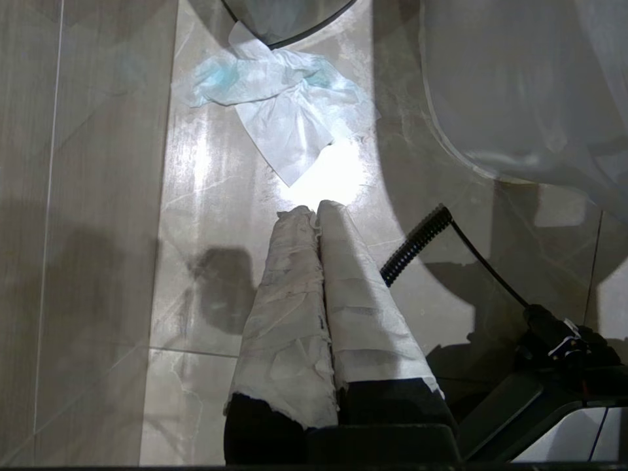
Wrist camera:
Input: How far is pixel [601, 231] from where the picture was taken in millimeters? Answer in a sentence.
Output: Pixel [601, 231] is at a depth of 646mm.
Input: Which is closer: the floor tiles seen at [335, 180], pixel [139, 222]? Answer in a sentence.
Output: In this photo, of the floor tiles seen at [335, 180] and pixel [139, 222], the one closer to the camera is pixel [139, 222].
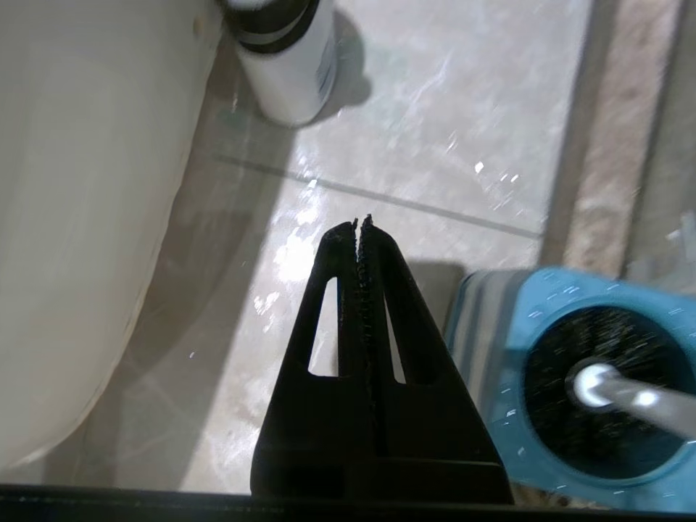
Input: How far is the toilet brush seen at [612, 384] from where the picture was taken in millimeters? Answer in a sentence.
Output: The toilet brush seen at [612, 384] is at a depth of 210mm.
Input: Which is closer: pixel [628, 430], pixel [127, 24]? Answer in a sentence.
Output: In this photo, of pixel [628, 430] and pixel [127, 24], the one closer to the camera is pixel [628, 430].
